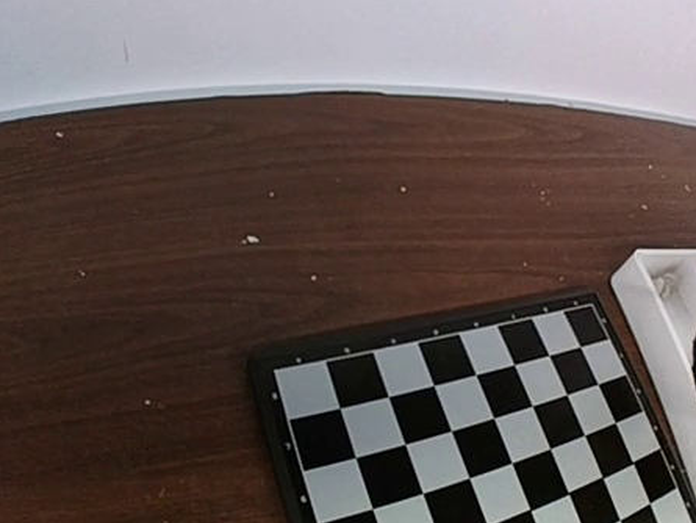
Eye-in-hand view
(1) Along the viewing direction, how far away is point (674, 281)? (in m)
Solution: Point (674, 281) sits 0.429 m from the camera.
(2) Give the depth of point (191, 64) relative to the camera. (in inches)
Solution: The range from the camera to point (191, 64) is 18.7 in.
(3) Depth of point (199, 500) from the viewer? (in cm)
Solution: From the lens, point (199, 500) is about 27.1 cm away.
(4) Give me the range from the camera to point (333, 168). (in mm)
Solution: Seen from the camera, point (333, 168) lies at a depth of 444 mm.
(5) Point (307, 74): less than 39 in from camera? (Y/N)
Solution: Y.
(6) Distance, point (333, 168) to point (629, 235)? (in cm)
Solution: The vector from point (333, 168) to point (629, 235) has a length of 29.8 cm.
